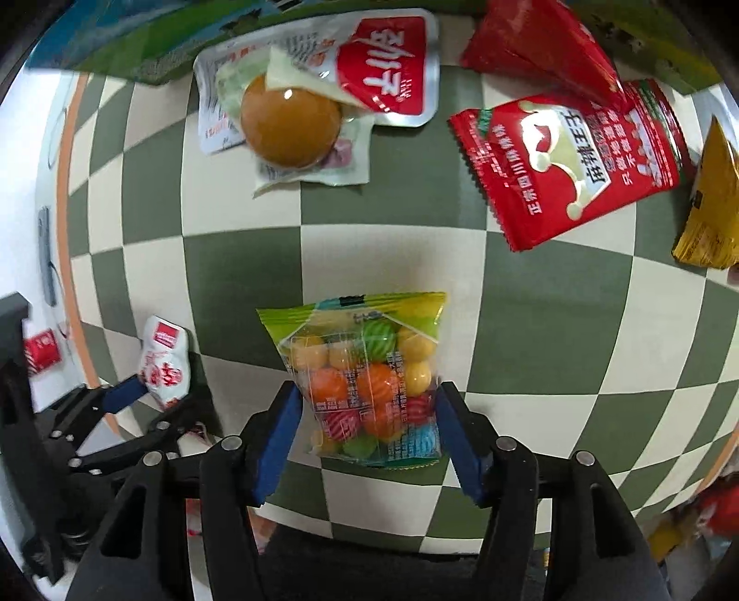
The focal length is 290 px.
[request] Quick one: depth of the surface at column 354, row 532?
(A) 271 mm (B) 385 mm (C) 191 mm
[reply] (C)
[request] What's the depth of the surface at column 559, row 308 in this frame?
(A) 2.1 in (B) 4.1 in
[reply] (B)
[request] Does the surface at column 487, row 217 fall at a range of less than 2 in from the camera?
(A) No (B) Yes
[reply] (A)
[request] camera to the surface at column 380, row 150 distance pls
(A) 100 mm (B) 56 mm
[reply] (A)
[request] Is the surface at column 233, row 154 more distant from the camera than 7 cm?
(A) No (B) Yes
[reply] (B)
